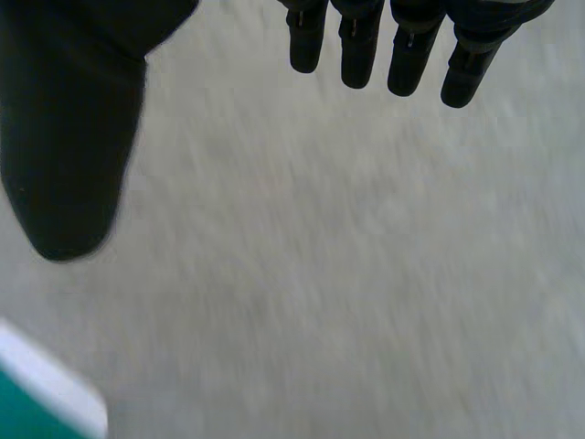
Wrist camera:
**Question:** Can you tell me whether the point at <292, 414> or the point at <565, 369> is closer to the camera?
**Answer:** the point at <292, 414>

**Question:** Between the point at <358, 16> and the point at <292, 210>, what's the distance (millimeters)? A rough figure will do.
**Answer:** 376 mm

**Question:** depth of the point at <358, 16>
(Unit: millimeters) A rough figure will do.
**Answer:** 257 mm

